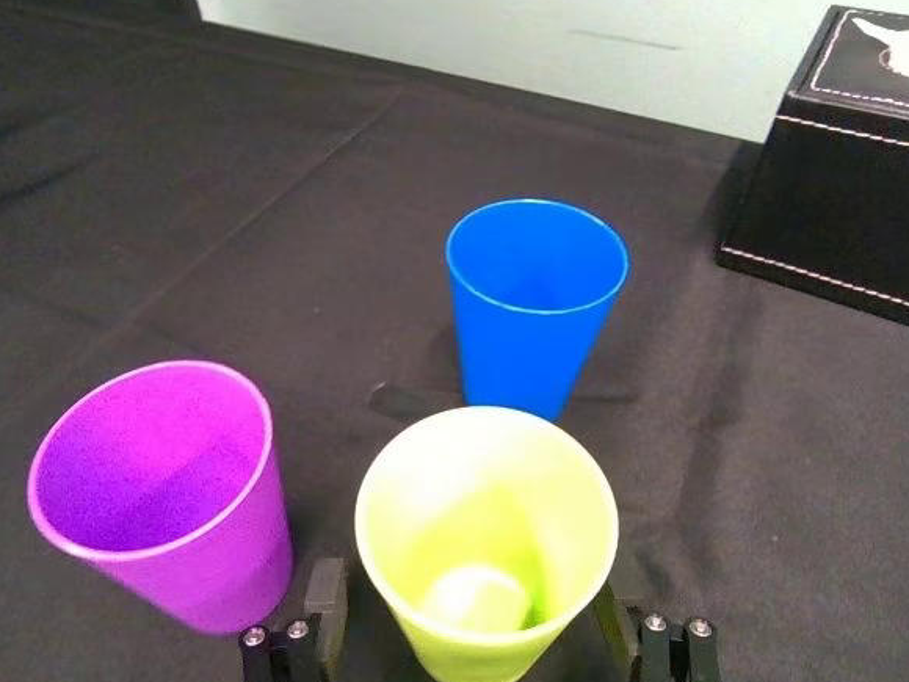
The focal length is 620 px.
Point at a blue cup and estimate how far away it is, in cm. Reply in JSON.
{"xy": [538, 268], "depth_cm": 25.8}
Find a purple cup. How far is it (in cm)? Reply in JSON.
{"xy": [154, 485], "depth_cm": 20.8}
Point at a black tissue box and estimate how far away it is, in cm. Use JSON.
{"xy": [829, 218], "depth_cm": 29.1}
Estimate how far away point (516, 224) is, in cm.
24.5
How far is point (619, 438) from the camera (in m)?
0.264
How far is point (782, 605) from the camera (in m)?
0.215
